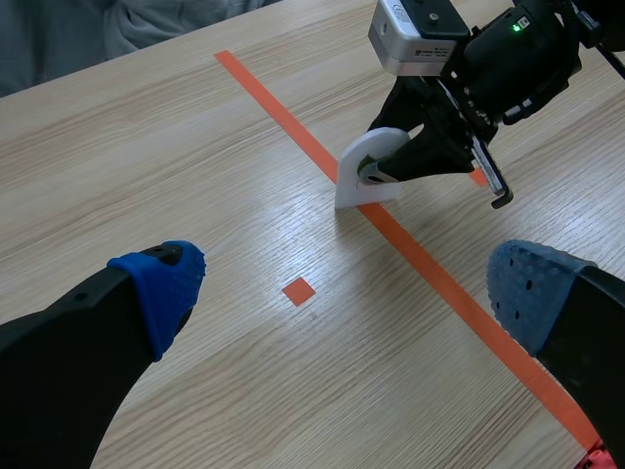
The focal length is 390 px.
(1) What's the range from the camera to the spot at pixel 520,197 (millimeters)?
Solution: 360 millimeters.
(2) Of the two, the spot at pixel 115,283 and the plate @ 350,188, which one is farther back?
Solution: The plate @ 350,188.
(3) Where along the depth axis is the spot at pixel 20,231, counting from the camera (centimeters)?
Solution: 34.1 centimeters.
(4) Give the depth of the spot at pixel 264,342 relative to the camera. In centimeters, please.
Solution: 29.4 centimeters.
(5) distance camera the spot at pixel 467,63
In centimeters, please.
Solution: 24.3 centimeters.
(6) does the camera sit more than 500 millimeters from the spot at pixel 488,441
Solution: No.
